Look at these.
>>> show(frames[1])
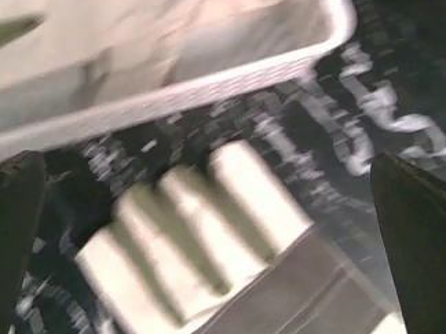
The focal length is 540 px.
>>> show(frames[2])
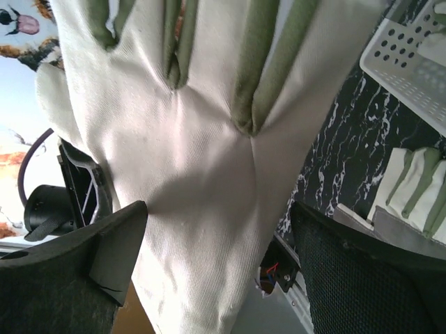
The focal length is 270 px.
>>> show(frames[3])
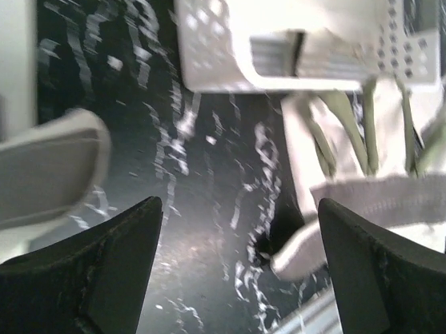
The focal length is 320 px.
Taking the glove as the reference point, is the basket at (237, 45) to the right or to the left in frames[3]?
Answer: left
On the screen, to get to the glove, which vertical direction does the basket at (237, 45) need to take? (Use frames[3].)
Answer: down
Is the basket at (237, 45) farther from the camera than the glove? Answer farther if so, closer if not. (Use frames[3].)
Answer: closer
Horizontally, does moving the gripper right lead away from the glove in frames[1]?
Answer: no
